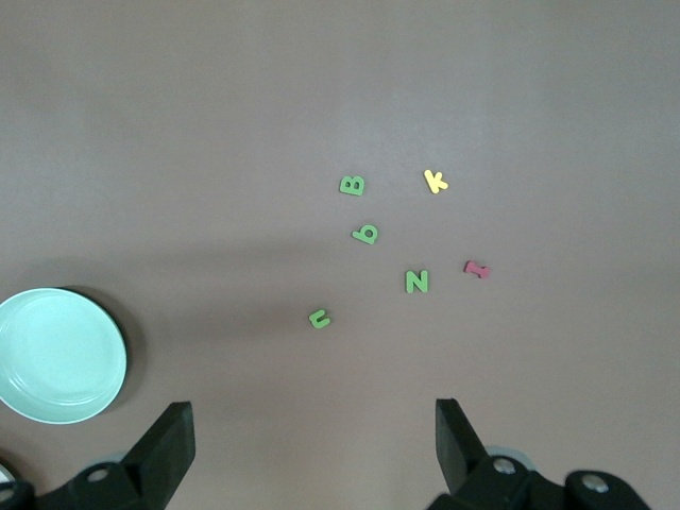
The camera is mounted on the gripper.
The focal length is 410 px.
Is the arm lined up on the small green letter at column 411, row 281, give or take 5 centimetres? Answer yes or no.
No

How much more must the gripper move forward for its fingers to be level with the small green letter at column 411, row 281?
~414 millimetres

